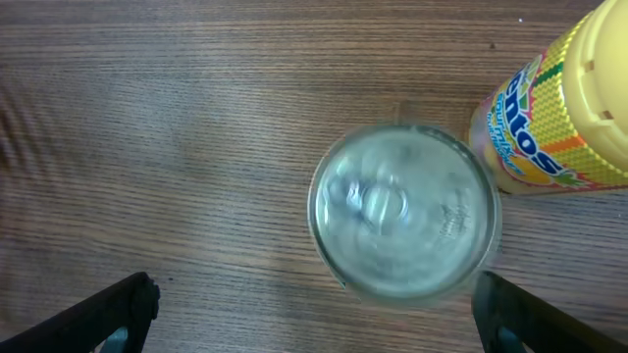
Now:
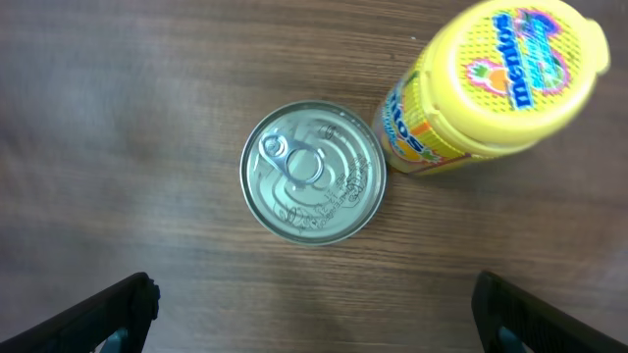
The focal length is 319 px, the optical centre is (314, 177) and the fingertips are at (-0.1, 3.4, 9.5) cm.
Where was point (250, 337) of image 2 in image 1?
out of view
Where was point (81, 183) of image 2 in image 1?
[141, 203]
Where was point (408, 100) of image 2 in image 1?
[543, 104]
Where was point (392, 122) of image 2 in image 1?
[508, 132]
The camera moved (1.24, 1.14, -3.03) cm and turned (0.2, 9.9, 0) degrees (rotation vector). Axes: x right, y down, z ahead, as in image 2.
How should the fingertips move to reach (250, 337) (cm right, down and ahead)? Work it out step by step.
Same point in image 1: out of view, so can't triangulate
Depth by eye ~ 18.4 cm
Right of the camera = (x - centre x) * depth / focal length = (250 - 314) * 18.4 / 319 = -3.7 cm
Down from the camera = (y - centre y) * depth / focal length = (337 - 177) * 18.4 / 319 = 9.2 cm
Offset = (right, down, depth) - fingertips = (-3.7, 9.2, 18.4) - (-0.1, 3.4, 9.5) = (-3.6, 5.8, 8.9) cm
Between the fingers? no
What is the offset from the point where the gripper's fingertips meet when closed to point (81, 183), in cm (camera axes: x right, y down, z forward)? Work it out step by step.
Same point in image 1: (141, 203)
Lens distortion: small
With the camera's turn undone = (141, 203) rotated by (-0.2, -9.9, 0) degrees = (61, 207)
Parallax in y = 207 - 183 = 24 px
Pixels from centre = 207 - 177 = 30 px
Depth = (focal length * move down - pixels from centre * move ahead) / parallax = (319 * 1.14 - 30 * (-3.03)) / 24 = (363.66 - (-90.9)) / 24 = 454.56 / 24 = 18.9 cm
Right of the camera = (x - centre x) * depth / focal length = (81 - 314) * 18.9 / 319 = -13.8 cm
Down from the camera = (y - centre y) * depth / focal length = (183 - 177) * 18.9 / 319 = 0.4 cm
Offset = (right, down, depth) - fingertips = (-13.8, 0.4, 18.9) - (-0.1, 3.4, 9.5) = (-13.7, -3.0, 9.4) cm
Between the fingers? no
